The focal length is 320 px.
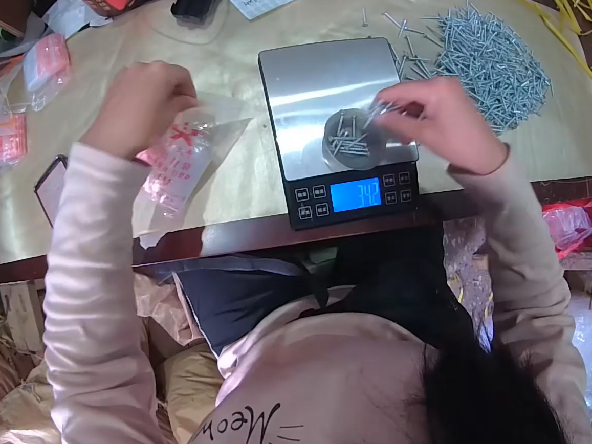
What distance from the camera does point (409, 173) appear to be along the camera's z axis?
14.39 inches

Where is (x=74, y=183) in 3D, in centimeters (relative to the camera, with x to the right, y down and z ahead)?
(-16.3, -3.1, 19.1)

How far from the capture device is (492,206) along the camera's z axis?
248 millimetres

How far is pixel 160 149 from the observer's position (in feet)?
1.021

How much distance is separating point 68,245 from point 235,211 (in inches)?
8.44

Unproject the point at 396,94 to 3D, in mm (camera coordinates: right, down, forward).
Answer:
(94, -118, 264)

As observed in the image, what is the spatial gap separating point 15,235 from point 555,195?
35.50 inches

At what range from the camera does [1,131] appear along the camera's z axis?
1.039 ft

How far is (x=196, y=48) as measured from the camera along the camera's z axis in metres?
0.365

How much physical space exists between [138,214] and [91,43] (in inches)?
11.60

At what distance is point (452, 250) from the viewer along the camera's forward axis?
0.917 meters

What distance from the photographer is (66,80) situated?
0.334 metres

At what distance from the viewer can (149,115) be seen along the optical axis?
21.2cm

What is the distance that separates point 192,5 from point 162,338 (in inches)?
33.75

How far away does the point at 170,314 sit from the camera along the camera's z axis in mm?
543

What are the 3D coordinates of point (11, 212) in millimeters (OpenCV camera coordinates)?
(-456, -23, 352)

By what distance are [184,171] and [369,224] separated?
0.226m

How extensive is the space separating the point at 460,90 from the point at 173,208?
13.30 inches
